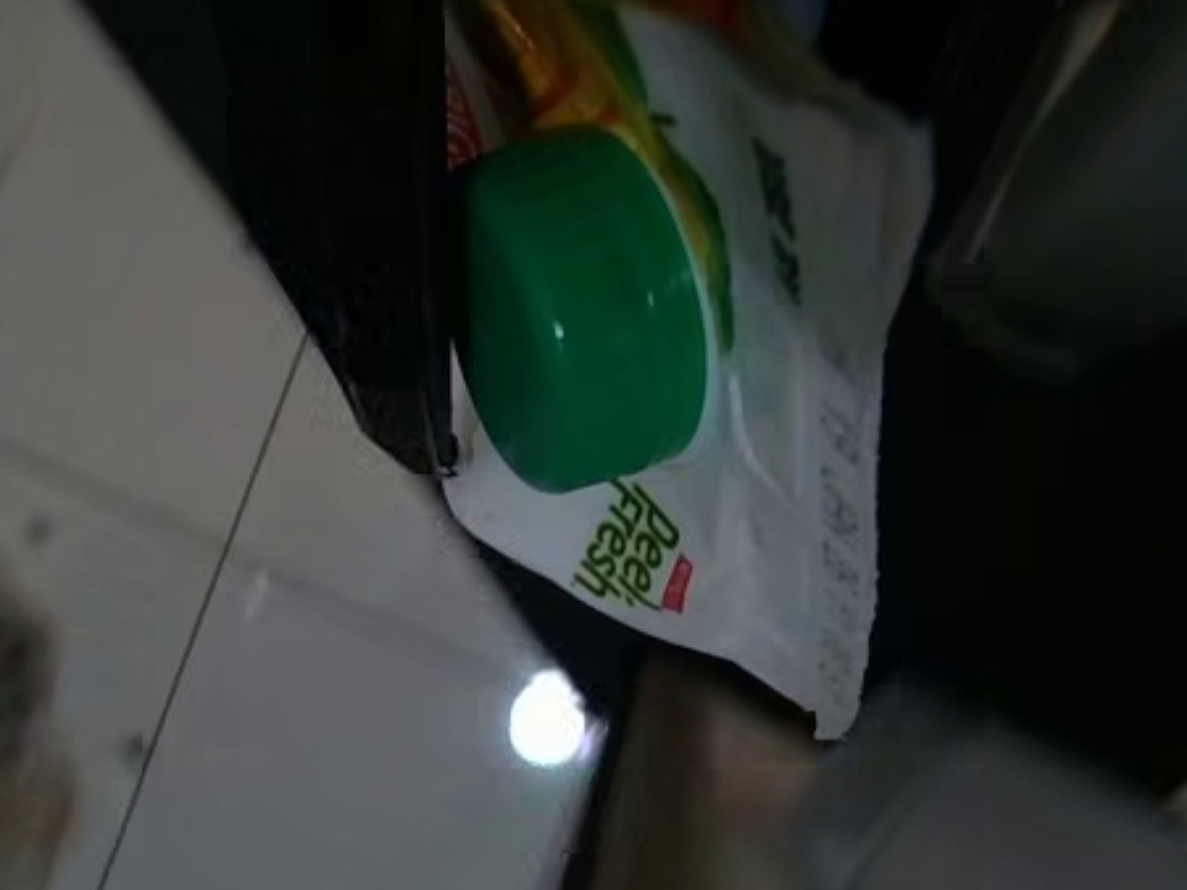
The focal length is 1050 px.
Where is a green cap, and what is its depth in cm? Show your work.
Pixel: (588, 333)
Opposite edges: (526, 141), (623, 472)
Size in pixels = √((623 - 526)² + (472 - 141)²) = 345 px
Real size ≈ 2.5 cm
Depth = focal length · real size / size in pixels = 1050 · 2.5 / 345 = 7.6 cm
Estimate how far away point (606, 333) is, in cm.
7.3
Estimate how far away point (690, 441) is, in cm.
8.6
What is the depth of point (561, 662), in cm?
73.0
